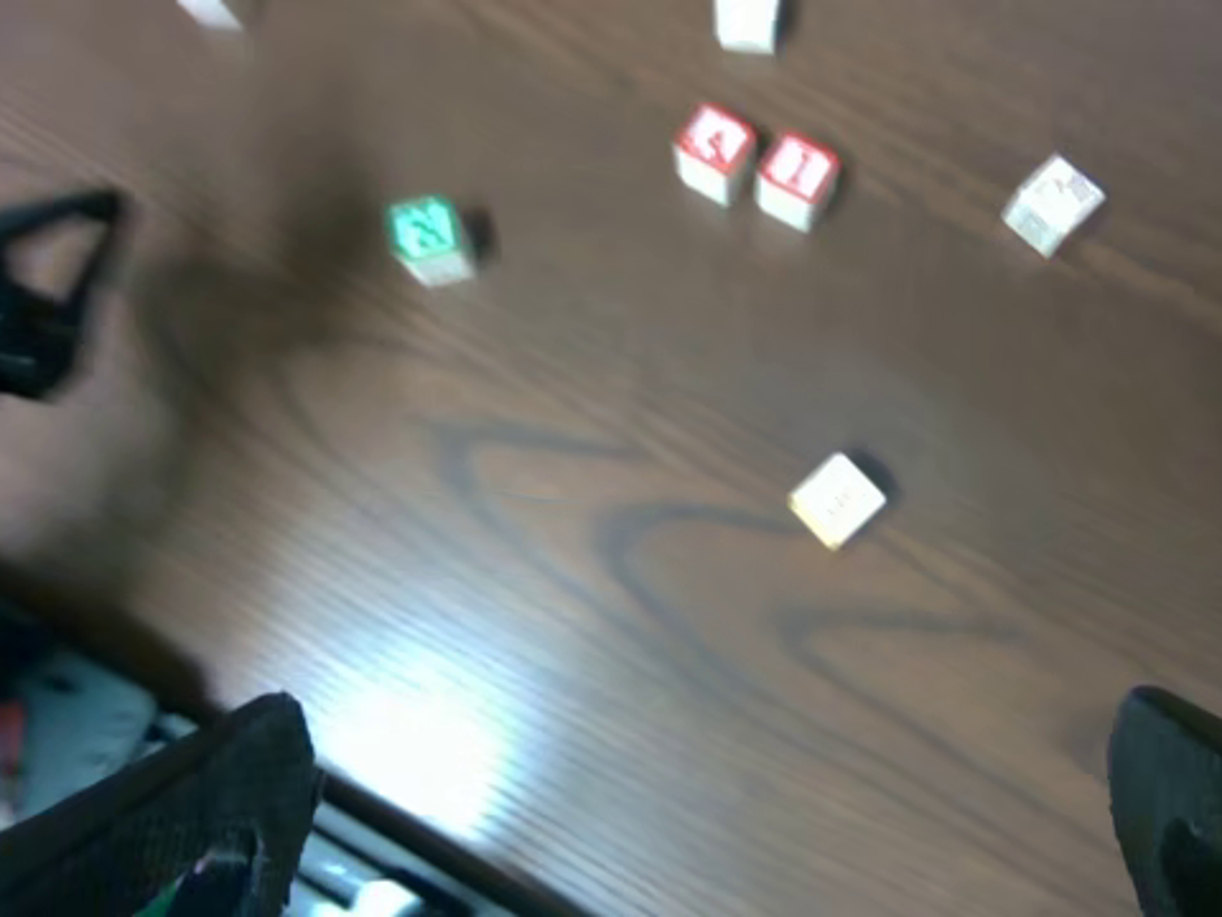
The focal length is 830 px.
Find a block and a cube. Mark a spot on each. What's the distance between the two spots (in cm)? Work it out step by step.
Block: at (1057, 199), depth ≈ 39.9 cm
Cube: at (798, 174), depth ≈ 40.9 cm
Gap in the image plane ≈ 12.6 cm
Depth gap = 40.9 - 39.9 = 1.0 cm
Distance = √(gap in the image plane² + depth gap²) = √(12.6² + 1.0²) = 12.6 cm
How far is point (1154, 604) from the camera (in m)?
0.38
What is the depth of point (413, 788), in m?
0.38
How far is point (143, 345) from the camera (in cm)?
44.2
